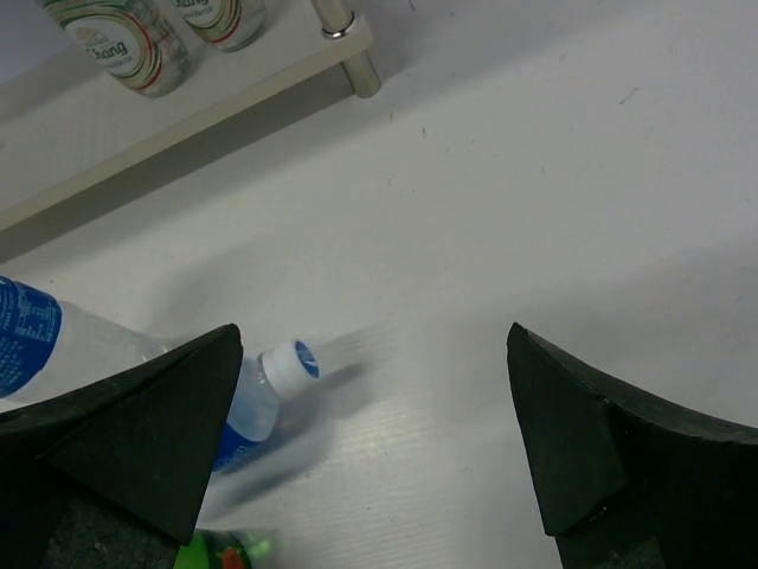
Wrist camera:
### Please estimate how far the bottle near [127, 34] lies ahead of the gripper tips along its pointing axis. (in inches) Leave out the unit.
10.8

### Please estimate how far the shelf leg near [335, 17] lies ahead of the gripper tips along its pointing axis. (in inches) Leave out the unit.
11.2

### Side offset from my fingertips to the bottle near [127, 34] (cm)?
left by 19.0

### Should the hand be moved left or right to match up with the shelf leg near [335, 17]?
left

